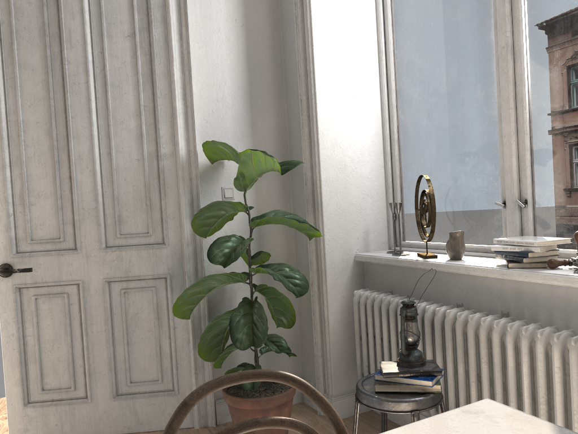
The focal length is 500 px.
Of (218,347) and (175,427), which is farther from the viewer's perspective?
(218,347)

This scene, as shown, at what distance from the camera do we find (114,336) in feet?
9.41

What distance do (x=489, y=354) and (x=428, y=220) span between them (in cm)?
72

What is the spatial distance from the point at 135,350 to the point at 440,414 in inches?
86.3

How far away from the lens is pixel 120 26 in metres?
2.83

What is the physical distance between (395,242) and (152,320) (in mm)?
1518

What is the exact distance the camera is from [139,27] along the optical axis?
284cm

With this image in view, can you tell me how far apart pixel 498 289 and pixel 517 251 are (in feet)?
0.68

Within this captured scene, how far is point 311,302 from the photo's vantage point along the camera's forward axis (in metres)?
2.95

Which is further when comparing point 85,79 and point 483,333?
point 85,79

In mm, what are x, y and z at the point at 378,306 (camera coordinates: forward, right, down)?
(2624, 469, 446)

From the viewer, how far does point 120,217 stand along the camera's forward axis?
286cm

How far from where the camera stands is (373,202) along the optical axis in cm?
303

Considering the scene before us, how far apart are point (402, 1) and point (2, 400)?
3.74m

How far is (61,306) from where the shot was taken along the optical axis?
9.34 feet

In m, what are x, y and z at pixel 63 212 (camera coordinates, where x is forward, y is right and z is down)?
(2.83, -1.28, -0.05)

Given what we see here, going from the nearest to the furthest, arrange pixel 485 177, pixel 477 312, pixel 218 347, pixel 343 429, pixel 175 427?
pixel 175 427, pixel 343 429, pixel 477 312, pixel 485 177, pixel 218 347

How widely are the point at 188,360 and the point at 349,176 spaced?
1.42 m

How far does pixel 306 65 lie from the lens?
2.90 m

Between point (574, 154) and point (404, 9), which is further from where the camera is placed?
point (404, 9)

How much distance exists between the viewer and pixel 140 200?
286cm

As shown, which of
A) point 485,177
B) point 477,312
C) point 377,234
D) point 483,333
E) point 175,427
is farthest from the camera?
point 377,234

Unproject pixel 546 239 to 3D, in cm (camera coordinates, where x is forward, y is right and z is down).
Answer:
(200, 103, 7)
